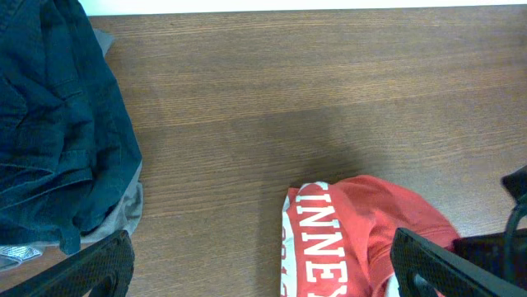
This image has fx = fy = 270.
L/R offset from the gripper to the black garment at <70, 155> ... 0.17 meters to the left
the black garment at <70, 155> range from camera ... 0.23 meters
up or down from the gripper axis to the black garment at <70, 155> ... down
